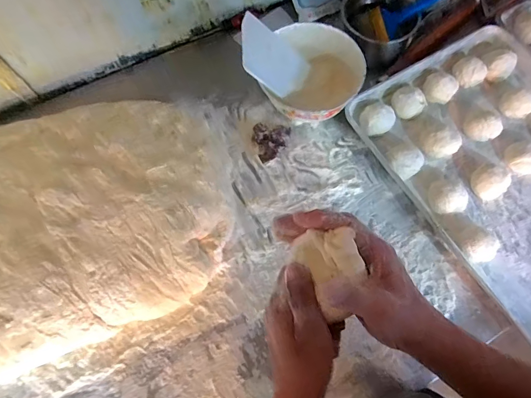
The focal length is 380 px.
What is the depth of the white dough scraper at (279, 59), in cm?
70.1
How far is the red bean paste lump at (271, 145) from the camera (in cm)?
72.6
